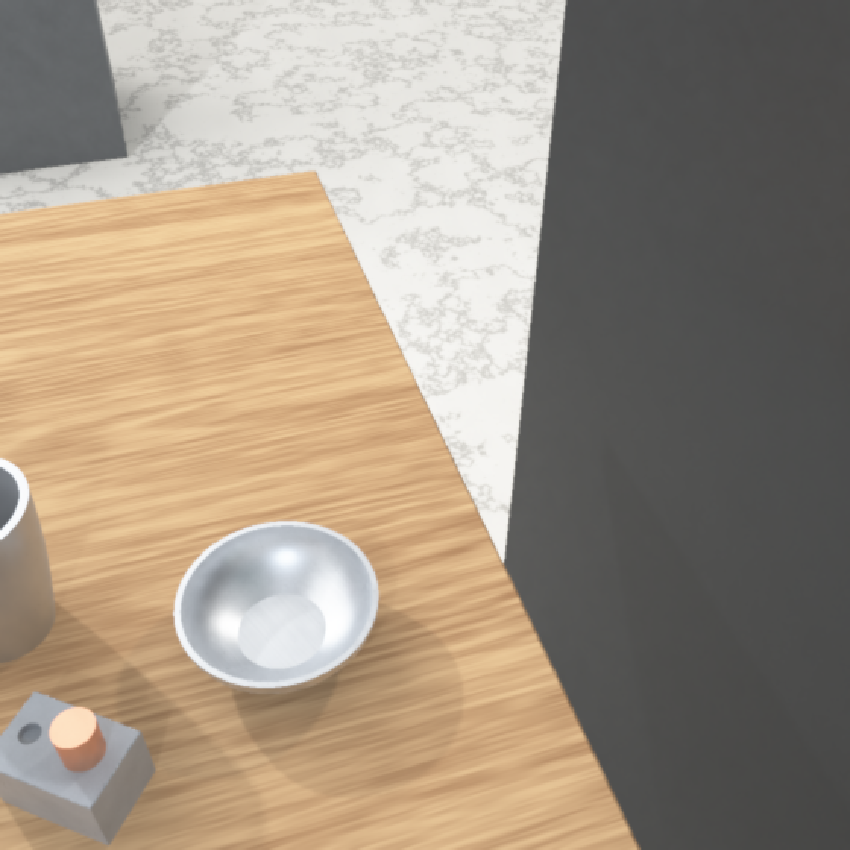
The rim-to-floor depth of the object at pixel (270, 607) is 3 cm.
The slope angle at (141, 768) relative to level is 90 deg.
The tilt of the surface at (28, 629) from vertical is 10 deg.
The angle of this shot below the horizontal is 43 deg.
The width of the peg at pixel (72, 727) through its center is 2 cm.
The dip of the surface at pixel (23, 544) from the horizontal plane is 87 deg.
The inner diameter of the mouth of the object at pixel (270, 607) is 10 cm.
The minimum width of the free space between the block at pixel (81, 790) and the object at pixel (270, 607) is 4 cm.
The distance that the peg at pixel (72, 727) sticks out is 2 cm.
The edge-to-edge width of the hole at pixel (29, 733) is 1 cm.
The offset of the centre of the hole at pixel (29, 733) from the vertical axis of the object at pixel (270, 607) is 14 cm.
